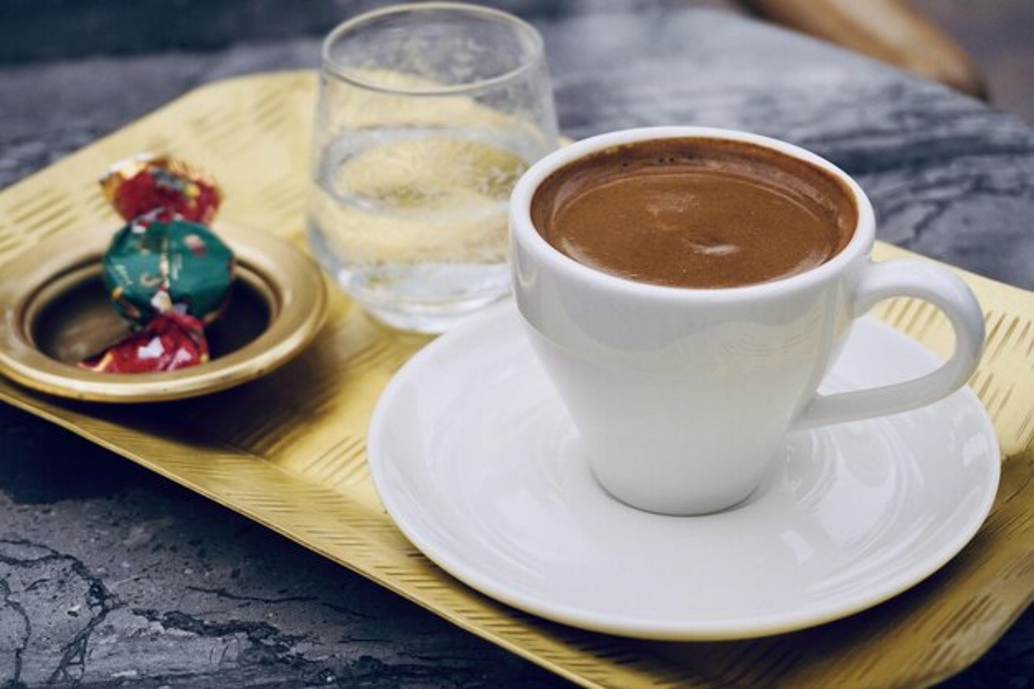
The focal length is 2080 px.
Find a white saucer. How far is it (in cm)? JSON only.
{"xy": [661, 567], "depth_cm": 36.9}
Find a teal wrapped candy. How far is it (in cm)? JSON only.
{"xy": [167, 270], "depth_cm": 44.6}
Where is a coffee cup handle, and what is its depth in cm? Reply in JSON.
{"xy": [922, 385], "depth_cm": 37.3}
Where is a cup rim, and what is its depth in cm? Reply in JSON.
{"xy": [673, 291], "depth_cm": 35.3}
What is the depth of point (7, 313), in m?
0.443
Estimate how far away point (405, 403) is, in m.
0.408
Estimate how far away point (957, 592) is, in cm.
36.3
